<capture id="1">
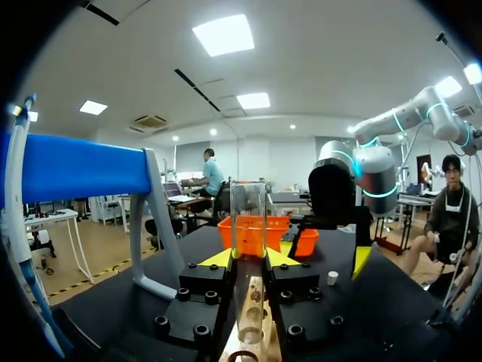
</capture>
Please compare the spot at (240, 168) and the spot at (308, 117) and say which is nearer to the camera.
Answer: The spot at (308, 117)
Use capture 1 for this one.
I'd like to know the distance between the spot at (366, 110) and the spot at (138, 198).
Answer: About 14 feet
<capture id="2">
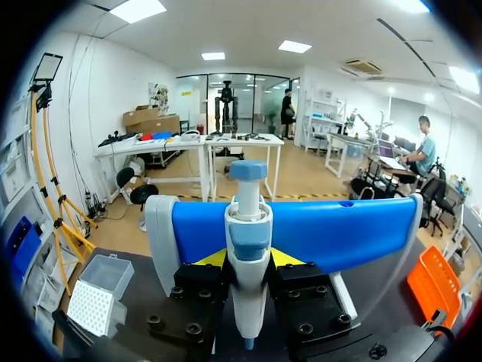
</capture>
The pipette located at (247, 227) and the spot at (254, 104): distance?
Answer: About 19 feet
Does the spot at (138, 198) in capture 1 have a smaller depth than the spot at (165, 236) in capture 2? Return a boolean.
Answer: False
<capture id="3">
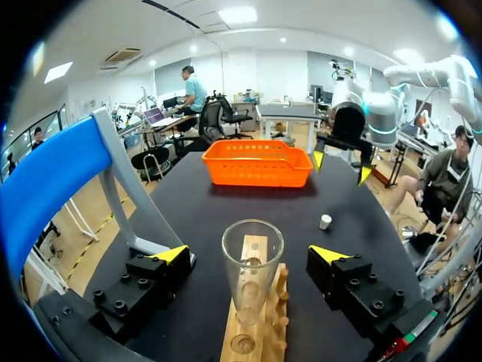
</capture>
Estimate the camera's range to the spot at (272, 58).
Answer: About 12 feet
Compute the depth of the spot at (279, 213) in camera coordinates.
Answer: About 1 foot
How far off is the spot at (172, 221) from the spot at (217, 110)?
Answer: About 5 feet
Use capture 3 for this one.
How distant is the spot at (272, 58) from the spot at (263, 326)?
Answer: About 18 feet
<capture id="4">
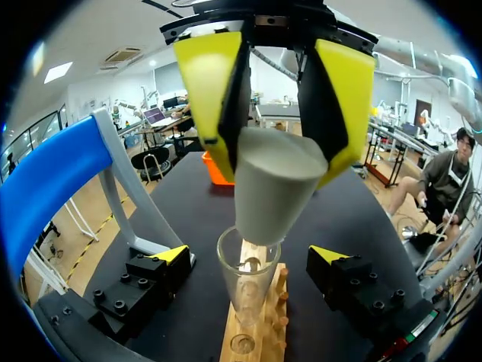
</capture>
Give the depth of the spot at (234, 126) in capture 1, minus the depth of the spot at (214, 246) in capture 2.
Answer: 14 feet
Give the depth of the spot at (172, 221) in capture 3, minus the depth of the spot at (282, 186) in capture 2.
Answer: -6 feet
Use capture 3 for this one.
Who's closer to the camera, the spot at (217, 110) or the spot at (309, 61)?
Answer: The spot at (217, 110)
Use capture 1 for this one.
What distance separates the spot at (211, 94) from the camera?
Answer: About 9 feet
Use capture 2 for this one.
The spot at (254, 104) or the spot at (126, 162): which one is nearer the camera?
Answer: The spot at (126, 162)
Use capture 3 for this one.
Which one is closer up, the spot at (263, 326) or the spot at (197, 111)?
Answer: The spot at (263, 326)
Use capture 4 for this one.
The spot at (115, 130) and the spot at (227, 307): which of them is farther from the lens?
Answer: The spot at (227, 307)
